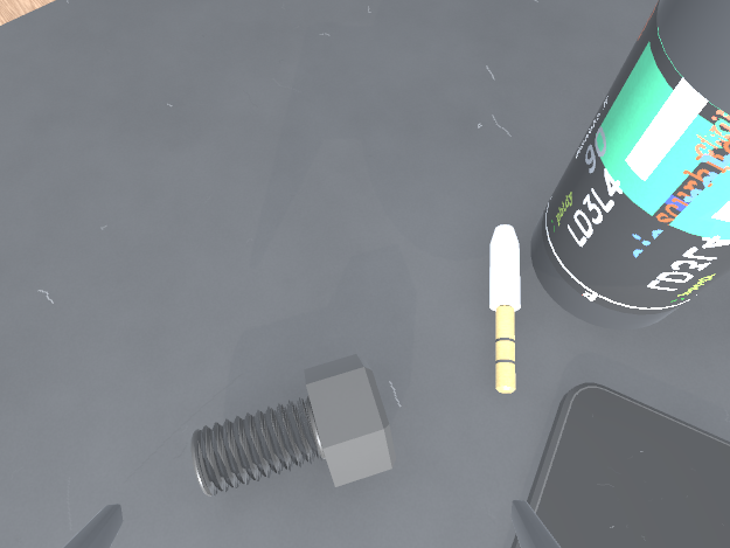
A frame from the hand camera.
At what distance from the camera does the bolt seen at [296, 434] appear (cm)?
15.0 cm
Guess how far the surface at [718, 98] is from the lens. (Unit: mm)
101 mm
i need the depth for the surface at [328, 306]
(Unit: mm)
192 mm
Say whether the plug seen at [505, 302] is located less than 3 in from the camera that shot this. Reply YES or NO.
NO
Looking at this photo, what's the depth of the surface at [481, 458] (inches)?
6.6 in
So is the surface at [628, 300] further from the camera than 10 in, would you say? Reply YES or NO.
NO
